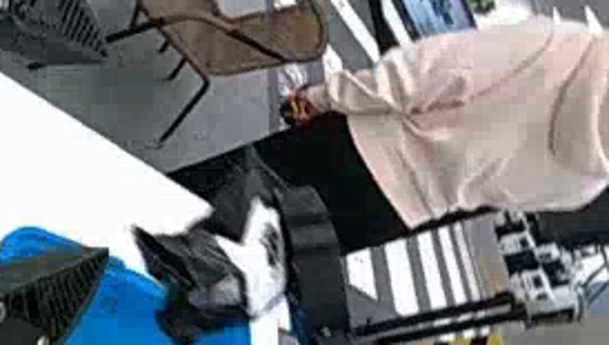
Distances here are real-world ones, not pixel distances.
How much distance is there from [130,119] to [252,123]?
918 mm

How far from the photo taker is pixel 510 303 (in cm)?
243.9

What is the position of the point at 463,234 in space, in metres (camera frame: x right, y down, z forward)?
(2.144, 0.842, 6.735)

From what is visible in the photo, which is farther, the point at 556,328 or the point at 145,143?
the point at 556,328

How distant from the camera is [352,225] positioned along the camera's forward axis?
1.251m

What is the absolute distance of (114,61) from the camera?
1774 millimetres

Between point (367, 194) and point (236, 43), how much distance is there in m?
0.777

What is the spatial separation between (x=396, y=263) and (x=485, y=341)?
5.397ft

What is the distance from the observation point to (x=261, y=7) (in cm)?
331.9

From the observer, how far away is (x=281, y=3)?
142.47 inches

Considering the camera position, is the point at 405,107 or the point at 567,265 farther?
the point at 567,265

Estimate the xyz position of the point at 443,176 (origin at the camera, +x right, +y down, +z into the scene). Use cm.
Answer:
(30.8, 0.9, 110.1)

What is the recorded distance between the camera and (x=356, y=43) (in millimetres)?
5380

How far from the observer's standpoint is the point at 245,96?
2618 mm

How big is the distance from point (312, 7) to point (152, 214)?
1291 millimetres

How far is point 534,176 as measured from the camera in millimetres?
1043

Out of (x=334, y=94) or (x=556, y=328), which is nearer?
(x=334, y=94)
